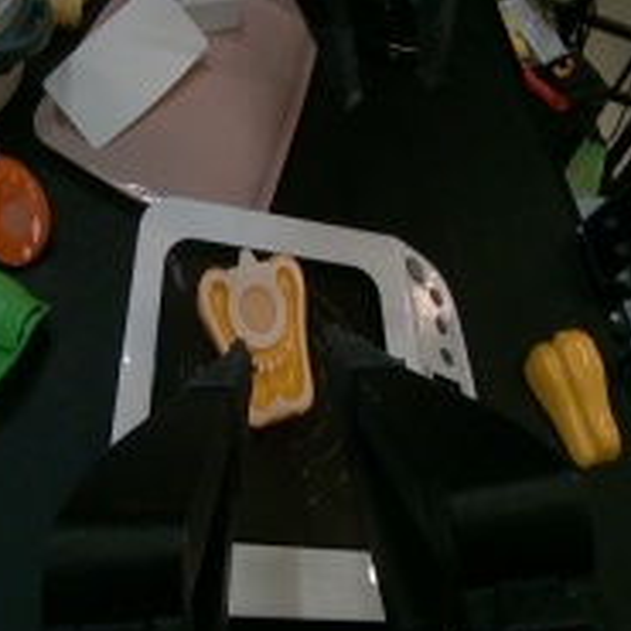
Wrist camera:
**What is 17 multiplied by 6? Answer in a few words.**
It's 102

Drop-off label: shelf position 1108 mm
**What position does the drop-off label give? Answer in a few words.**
1108 mm

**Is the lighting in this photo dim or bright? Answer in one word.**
Dim

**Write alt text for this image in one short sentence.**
A black gripper reaches over a white-framed board with a toy food piece on it, on a dark table.

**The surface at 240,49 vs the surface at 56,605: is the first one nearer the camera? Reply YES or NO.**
NO

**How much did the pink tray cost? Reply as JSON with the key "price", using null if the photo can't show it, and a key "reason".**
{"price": null, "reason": "The photo doesn't show what the tray cost."}

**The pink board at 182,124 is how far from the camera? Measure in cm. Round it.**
about 33 cm

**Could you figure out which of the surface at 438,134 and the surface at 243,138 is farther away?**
the surface at 438,134

